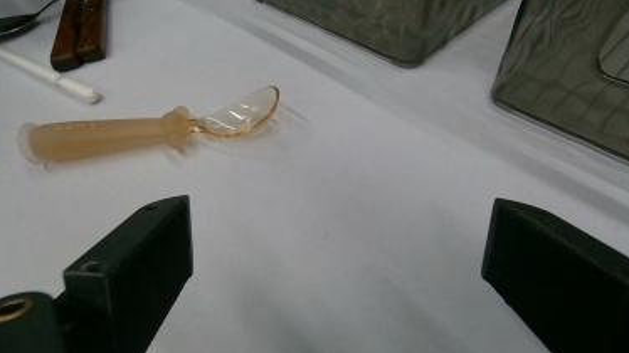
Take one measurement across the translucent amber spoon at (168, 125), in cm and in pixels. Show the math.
Physical span ≈ 12.6 cm
Edges: (21, 149), (274, 109)
Apparent span = √((274 − 21)² + (149 − 109)²) = 256 px
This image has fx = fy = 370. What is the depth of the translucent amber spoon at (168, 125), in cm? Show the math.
Depth = focal length × physical span ÷ apparent span = 370 × 12.6 ÷ 256 = 18.2 cm
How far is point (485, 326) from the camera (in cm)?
11.8
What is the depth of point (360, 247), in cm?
14.1
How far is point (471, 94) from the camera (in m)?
0.185
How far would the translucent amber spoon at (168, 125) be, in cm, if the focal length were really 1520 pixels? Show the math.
Depth = focal length × physical span ÷ apparent span = 1520 × 12.6 ÷ 256 = 74.8 cm
